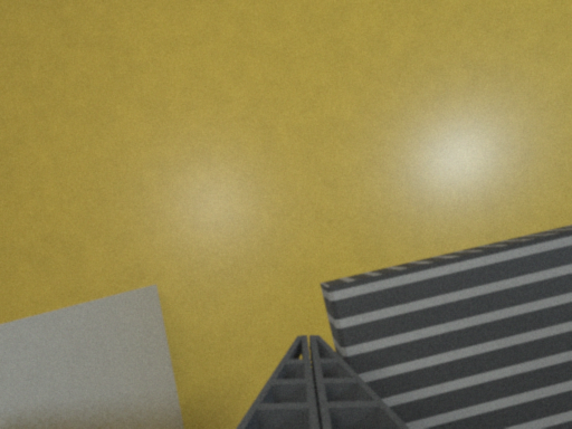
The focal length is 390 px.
pixel (141,359) camera range ... 87 centimeters.
estimated depth of pixel (209,186) ... 113 centimeters.
distance camera to pixel (196,345) ... 108 centimeters.
depth reading for pixel (440,162) ... 116 centimeters.
distance camera to pixel (241,402) ... 107 centimeters.
straight-line distance pixel (355,99) to pixel (241,402) ... 94 centimeters.
camera-to-pixel (160,48) distance ... 116 centimeters.
distance camera to pixel (355,99) ... 117 centimeters.
